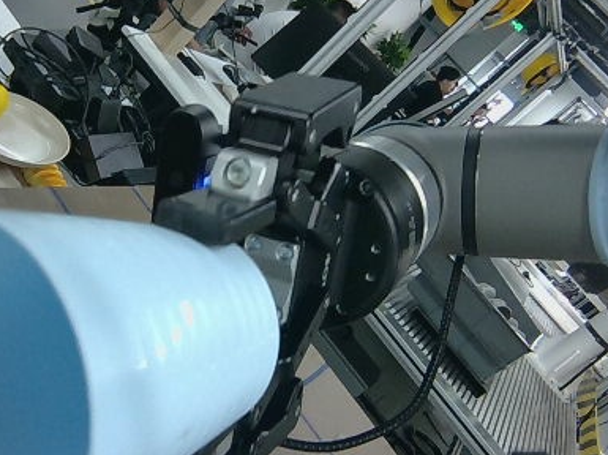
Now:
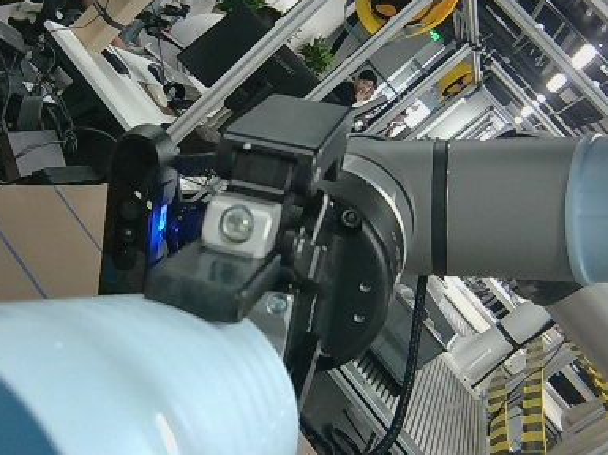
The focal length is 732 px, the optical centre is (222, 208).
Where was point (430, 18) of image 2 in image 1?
[510, 7]
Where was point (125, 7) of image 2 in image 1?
[199, 9]
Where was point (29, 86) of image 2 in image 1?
[107, 90]
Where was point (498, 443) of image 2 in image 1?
[587, 447]
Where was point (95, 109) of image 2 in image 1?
[171, 111]
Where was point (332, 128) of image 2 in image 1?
moved
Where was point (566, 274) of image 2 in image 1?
moved
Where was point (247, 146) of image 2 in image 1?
moved
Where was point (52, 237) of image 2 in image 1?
hidden
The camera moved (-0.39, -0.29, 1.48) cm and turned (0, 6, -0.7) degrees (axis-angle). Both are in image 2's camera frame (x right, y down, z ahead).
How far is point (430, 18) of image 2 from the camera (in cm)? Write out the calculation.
Same point in image 1: (510, 7)
Lens distortion: small
Without the rotation = (510, 7) rotated by (0, -6, 0.7) degrees = (427, 17)
Parallax in x = 427 − 430 = -3 px, too small to triangulate
Estimated depth ≈ 210.0 cm
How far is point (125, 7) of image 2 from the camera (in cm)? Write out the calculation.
Same point in image 1: (199, 9)
Lens distortion: small
Without the rotation = (199, 9) rotated by (0, -6, 0.7) degrees = (124, 7)
Parallax in x = 124 − 125 = -1 px, too small to triangulate
Estimated depth ≈ 238.8 cm
